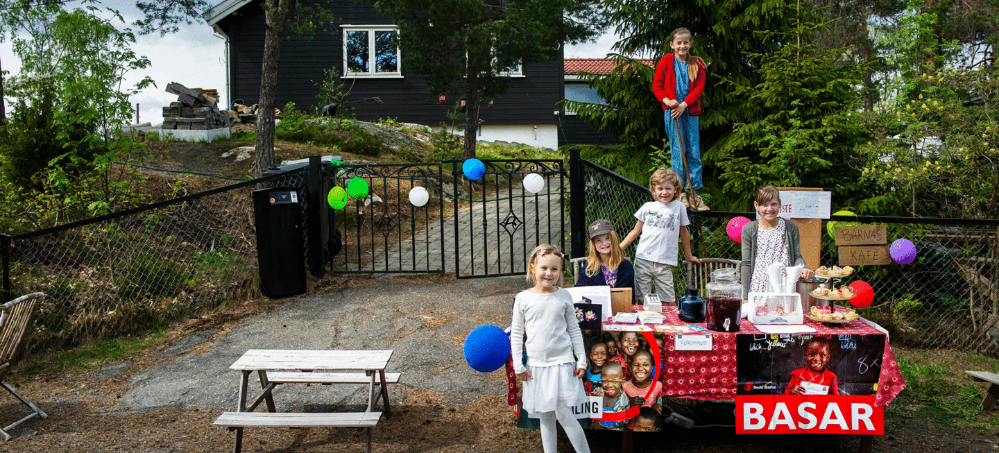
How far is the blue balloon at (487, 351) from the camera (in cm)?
363.1
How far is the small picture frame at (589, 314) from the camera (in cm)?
382.0
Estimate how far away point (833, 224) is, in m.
6.55
